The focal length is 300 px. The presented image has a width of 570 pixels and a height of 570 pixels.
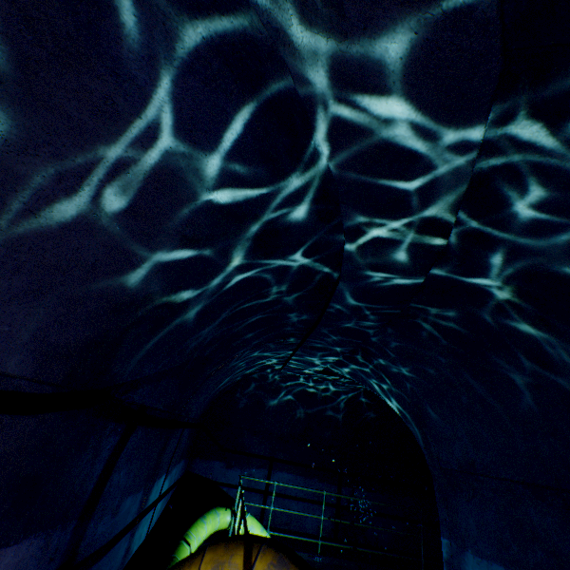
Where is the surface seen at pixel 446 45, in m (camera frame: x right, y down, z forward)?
(0.67, -1.00, 1.26)

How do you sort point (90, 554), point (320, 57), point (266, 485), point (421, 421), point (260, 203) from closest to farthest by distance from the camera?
1. point (320, 57)
2. point (260, 203)
3. point (90, 554)
4. point (421, 421)
5. point (266, 485)

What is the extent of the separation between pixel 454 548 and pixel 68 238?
6.25m

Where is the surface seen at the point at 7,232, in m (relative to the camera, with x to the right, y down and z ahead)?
(-1.49, -0.28, 1.62)

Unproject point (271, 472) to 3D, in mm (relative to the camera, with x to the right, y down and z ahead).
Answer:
(-400, 5363, 8790)

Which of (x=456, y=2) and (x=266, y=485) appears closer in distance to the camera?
(x=456, y=2)

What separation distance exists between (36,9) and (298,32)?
1.12 m

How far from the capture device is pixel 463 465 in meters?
4.56

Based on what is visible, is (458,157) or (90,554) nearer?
(458,157)

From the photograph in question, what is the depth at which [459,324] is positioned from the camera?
344 centimetres

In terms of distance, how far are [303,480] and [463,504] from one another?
5.35 m

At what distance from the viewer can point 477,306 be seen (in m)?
3.01

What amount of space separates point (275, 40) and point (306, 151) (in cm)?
65

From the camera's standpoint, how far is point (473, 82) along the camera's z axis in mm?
1362

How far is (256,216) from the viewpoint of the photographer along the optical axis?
2.27 m

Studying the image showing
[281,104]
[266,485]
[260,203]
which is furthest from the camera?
[266,485]

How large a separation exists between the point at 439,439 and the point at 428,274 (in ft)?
11.5

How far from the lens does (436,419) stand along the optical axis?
16.3 ft

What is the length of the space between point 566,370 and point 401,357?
228 cm

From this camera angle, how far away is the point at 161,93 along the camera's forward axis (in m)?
1.55

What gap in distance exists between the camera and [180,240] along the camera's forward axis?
214 cm

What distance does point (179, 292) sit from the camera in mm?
2441
